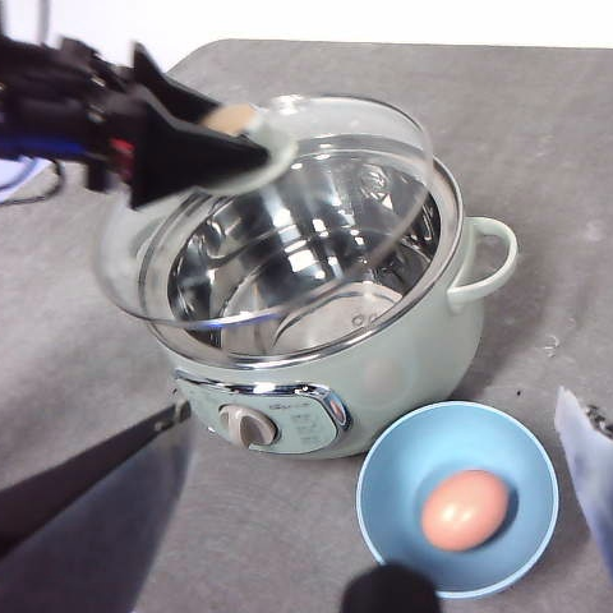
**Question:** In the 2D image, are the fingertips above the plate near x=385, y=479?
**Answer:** yes

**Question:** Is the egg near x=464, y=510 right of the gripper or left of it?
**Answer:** right

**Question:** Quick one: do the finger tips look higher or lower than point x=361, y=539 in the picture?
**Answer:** higher

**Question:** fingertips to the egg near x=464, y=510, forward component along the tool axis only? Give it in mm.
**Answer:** 169 mm

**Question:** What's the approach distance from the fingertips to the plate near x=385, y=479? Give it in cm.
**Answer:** 19.8 cm

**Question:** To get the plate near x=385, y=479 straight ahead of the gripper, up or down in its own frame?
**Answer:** down

